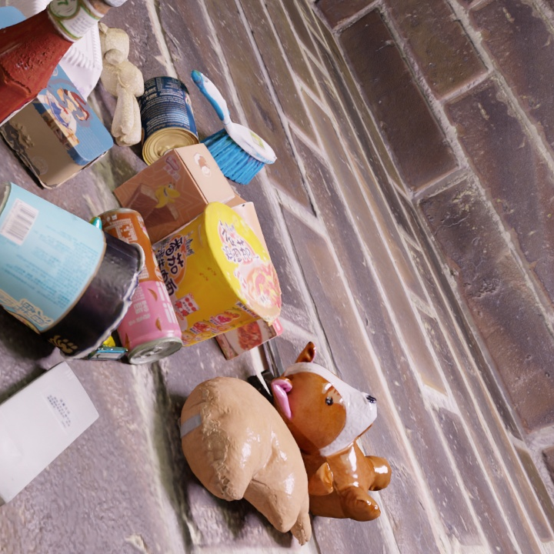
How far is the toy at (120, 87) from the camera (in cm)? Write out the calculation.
Endpoints: (104, 23), (129, 146)
True span ≈ 15.7 cm
Apparent span = √((129 − 104)² + (146 − 23)²) = 126 px
Focal length ≈ 710 px
Distance = focal length × true span / apparent span = 710 × 15.7 / 126 = 88.5 cm
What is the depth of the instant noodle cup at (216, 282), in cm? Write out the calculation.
Endpoints: (209, 203), (248, 324)
True span ≈ 13.7 cm
Apparent span = √((248 − 209)² + (324 − 203)²) = 127 px
Distance = focal length × true span / apparent span = 710 × 13.7 / 127 = 76.6 cm
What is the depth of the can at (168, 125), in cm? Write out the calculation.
Endpoints: (154, 77), (153, 162)
True span ≈ 11.3 cm
Apparent span = √((154 − 153)² + (162 − 77)²) = 85 px
Distance = focal length × true span / apparent span = 710 × 11.3 / 85 = 94.4 cm
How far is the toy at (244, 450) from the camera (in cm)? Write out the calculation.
Endpoints: (183, 404), (312, 533)
True span ≈ 18.4 cm
Apparent span = √((312 − 183)² + (533 − 404)²) = 182 px
Distance = focal length × true span / apparent span = 710 × 18.4 / 182 = 71.8 cm
